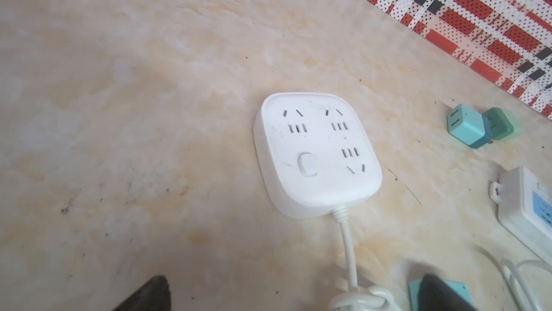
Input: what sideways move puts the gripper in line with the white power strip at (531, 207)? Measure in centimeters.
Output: 25.9cm to the right
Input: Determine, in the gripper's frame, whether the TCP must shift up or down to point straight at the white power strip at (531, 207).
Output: down
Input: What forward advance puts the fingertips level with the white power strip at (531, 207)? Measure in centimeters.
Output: 15.4cm
